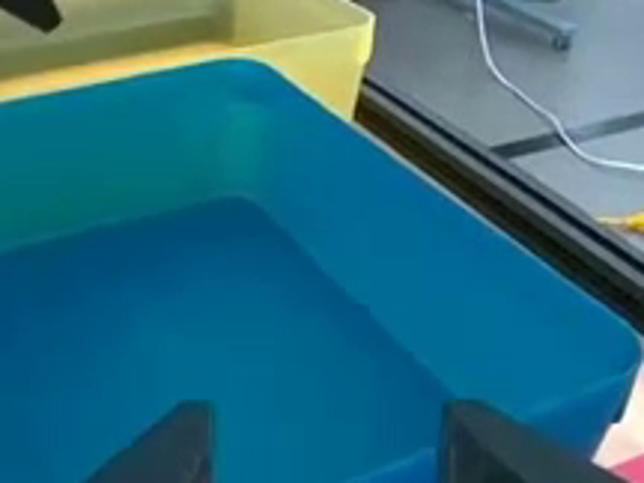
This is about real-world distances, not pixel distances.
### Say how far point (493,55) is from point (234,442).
approximately 278.7 centimeters

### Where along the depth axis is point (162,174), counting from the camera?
approximately 44.8 centimeters

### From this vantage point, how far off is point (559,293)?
approximately 30.1 centimeters

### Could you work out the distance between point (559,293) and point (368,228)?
approximately 10.3 centimeters

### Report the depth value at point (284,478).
approximately 31.9 centimeters

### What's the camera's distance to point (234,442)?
approximately 33.2 centimeters

